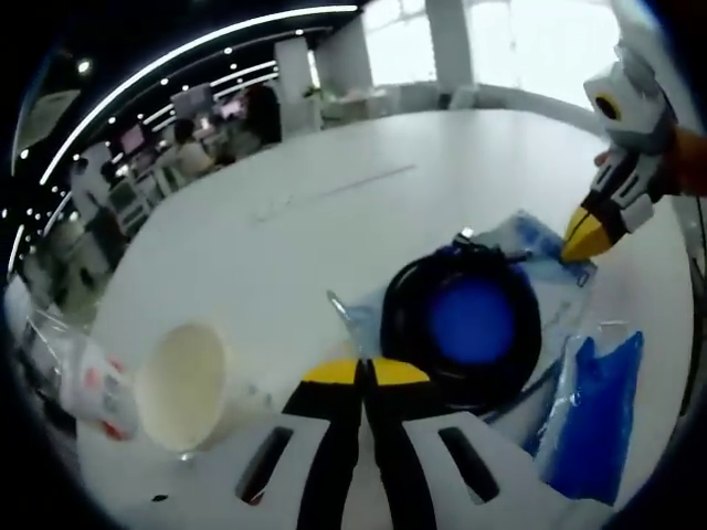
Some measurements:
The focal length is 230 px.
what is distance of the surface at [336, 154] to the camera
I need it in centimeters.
53.7
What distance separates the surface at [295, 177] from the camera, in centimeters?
45.8
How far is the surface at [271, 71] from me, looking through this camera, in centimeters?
368.8
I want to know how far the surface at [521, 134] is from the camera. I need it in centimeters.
59.4
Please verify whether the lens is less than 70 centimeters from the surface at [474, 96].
Nope.
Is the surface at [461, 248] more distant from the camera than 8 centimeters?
Yep.
